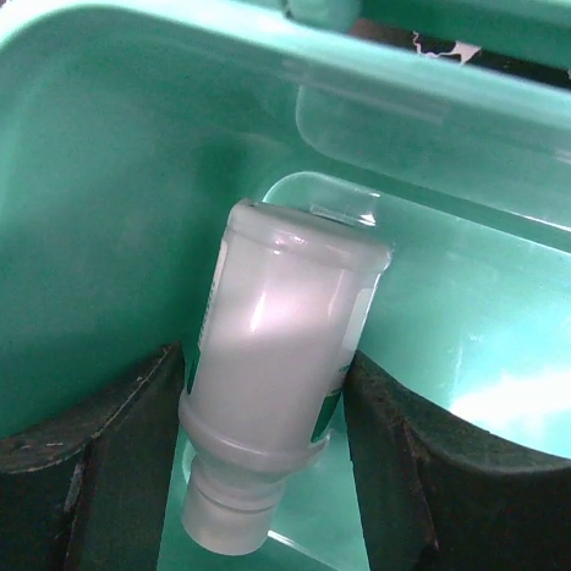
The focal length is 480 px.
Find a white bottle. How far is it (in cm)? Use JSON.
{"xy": [297, 274], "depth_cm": 11.3}
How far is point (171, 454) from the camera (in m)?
0.119
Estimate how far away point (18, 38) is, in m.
0.069
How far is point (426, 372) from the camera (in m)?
0.165
